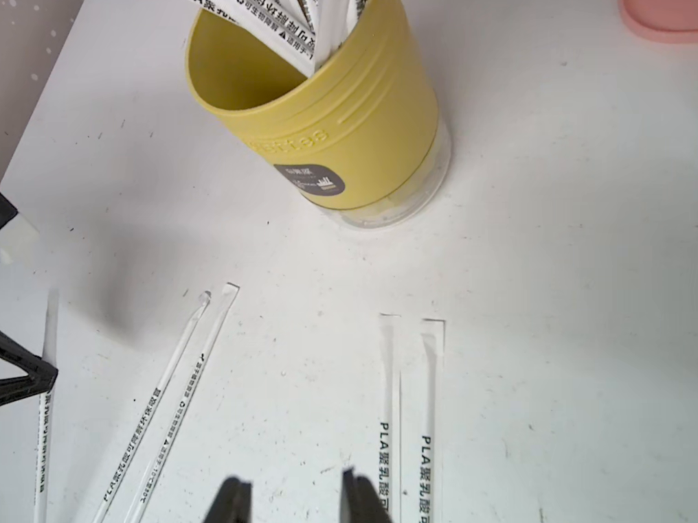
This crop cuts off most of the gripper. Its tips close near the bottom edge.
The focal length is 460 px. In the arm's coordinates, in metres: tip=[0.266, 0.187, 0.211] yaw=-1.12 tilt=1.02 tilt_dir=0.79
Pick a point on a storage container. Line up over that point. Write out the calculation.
Storage container: pixel (333, 114)
Going straight down, the gripper lands at: (468, 491)
Offset right in the image ≈ -0.014 m
Offset up in the image ≈ 0.151 m
Image right, in the arm's axes = (cos(yaw), sin(yaw)) = (cos(-1.12), sin(-1.12)) = (0.436, -0.900)
Image up, in the arm's axes = (-sin(yaw), cos(yaw)) = (0.900, 0.436)
Move = offset right × image right + offset up × image up = -0.014 × (0.436, -0.900) + 0.151 × (0.900, 0.436) = (0.130, 0.078) m
Target = tip + move = (0.266, 0.187) + (0.130, 0.078) = (0.396, 0.265) m
Length of the move = √(0.130² + 0.078²) = 0.152 m
Lined up before moving (within 0.02 m)? 0.152 ≥ 0.02, so no
